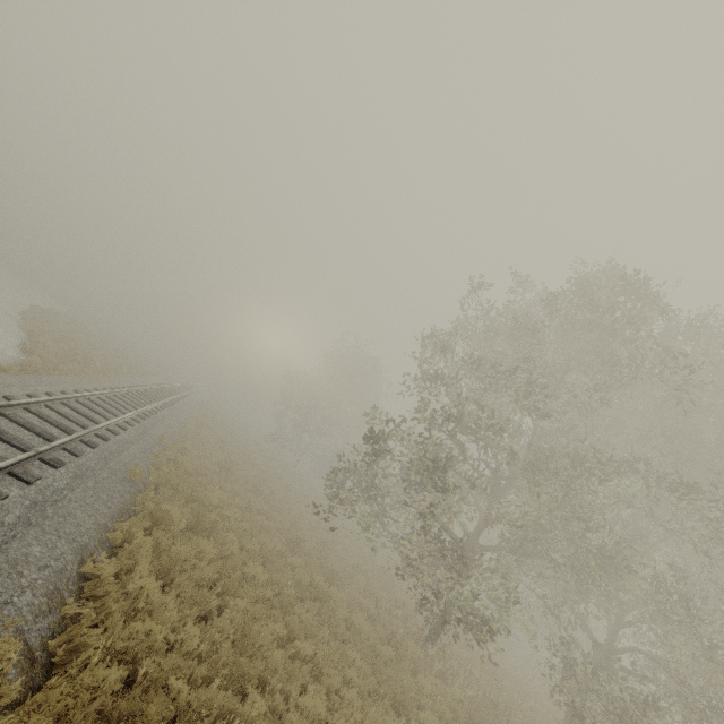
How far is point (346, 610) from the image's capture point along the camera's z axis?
11344mm

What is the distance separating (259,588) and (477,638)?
6.32 metres

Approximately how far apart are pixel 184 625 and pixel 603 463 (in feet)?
40.3

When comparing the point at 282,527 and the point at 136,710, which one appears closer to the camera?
the point at 136,710

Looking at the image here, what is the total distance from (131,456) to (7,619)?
27.6 feet

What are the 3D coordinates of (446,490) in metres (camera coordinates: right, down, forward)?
(2.47, 3.76, 10.61)

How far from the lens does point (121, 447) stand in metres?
11.9

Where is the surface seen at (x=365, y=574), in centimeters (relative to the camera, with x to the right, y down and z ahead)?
(20, 1065, 1817)

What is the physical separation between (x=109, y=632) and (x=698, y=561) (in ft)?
70.7

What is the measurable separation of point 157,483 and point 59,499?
512 centimetres

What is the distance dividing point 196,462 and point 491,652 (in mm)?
13484

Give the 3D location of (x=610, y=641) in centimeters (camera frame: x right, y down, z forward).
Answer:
(954, 1076, 1391)

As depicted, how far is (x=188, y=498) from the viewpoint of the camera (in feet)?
41.3

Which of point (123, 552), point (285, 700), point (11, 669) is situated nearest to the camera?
point (11, 669)

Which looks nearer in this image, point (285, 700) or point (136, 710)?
point (136, 710)

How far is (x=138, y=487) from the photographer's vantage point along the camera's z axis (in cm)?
1044

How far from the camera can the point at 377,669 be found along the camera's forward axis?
31.6 feet

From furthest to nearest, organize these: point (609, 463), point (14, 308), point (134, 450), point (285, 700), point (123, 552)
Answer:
point (14, 308)
point (134, 450)
point (609, 463)
point (123, 552)
point (285, 700)

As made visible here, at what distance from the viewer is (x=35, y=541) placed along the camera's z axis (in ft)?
18.8

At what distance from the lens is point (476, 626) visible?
1095cm

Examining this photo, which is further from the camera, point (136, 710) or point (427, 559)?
point (427, 559)
